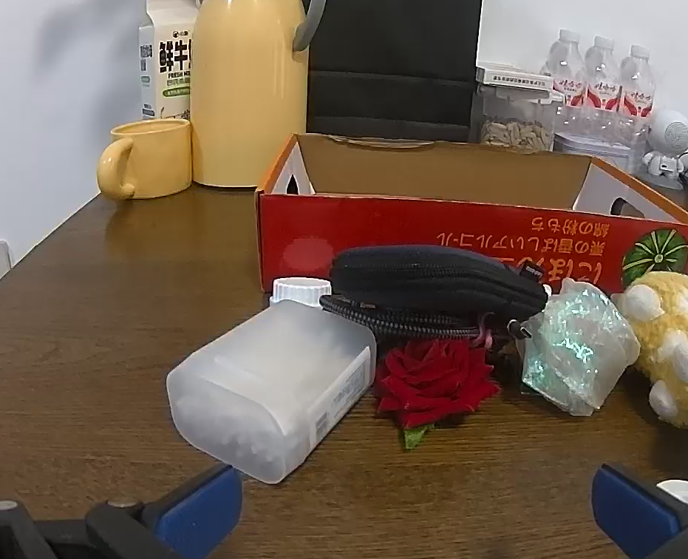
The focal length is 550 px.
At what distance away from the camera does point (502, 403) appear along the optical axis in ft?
0.902

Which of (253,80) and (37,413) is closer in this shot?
(37,413)

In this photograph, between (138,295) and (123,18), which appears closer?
(138,295)

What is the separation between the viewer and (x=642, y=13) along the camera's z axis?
74.7 cm

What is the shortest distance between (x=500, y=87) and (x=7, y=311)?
0.620 meters

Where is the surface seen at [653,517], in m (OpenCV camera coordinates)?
(0.064, 0.049, 0.094)

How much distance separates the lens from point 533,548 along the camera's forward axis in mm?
189

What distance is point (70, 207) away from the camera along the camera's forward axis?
901 millimetres

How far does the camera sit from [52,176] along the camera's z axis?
877 mm

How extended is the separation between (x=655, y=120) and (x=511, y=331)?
2.397 feet

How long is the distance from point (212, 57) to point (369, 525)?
52.5 cm

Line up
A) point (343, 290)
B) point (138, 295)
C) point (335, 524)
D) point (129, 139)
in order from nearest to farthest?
1. point (335, 524)
2. point (343, 290)
3. point (138, 295)
4. point (129, 139)

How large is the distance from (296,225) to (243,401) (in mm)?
167

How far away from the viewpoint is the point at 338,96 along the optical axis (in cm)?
72.5

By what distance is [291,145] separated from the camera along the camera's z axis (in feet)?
1.676

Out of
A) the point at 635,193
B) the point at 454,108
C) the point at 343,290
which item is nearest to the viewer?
the point at 343,290

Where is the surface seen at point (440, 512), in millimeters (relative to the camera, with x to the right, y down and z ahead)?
(38, 95, 209)

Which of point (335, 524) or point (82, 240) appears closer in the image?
point (335, 524)

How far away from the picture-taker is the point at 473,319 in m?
0.270

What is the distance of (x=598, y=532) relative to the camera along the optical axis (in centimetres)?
19.4

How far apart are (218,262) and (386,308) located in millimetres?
219

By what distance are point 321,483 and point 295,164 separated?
0.351 meters

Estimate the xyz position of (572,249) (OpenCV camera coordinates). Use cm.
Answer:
(15.8, -2.3, 36.2)
